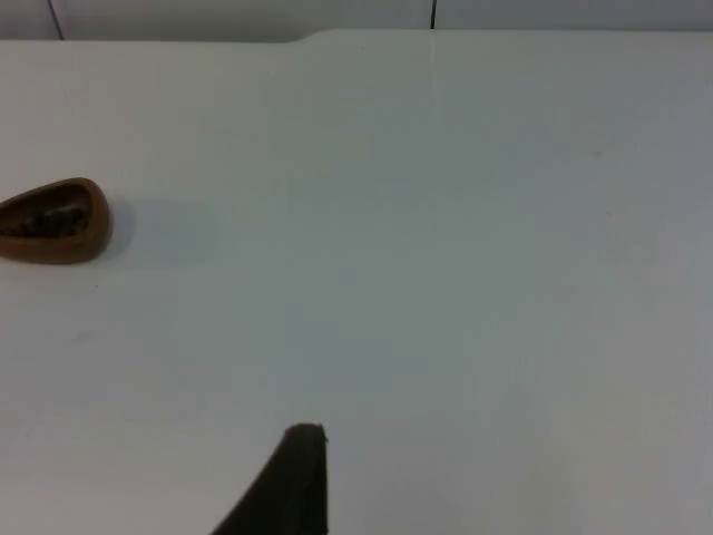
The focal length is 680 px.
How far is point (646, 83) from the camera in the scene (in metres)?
0.673

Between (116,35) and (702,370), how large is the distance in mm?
650

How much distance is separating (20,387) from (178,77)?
0.356 meters

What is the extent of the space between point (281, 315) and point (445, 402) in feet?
0.430

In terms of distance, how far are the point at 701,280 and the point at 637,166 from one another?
13.0 centimetres

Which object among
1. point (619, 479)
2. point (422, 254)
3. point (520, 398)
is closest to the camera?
point (619, 479)

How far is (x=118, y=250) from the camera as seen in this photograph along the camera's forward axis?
52.2 centimetres

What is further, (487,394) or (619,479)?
(487,394)

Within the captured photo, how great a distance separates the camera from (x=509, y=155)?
0.599 m

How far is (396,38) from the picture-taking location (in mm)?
721

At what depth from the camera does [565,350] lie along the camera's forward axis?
18.33 inches

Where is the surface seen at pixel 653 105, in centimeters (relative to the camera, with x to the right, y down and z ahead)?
(28.2, -17.2, 64.8)

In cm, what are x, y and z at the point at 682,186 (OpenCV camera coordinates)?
(27.4, -8.4, 57.4)

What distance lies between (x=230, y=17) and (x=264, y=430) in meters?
0.486

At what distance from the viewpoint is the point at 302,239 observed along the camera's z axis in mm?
532

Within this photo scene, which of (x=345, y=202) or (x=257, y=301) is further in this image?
(x=345, y=202)

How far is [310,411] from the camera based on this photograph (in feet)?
1.421

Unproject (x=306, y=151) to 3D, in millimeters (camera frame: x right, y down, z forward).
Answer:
(-43, -120, 601)

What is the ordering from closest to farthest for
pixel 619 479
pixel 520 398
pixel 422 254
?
pixel 619 479, pixel 520 398, pixel 422 254

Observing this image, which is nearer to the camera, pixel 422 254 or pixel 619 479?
pixel 619 479

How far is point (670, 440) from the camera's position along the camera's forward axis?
0.423 m

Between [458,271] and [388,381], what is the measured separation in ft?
0.370

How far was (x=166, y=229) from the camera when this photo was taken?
1.764 feet
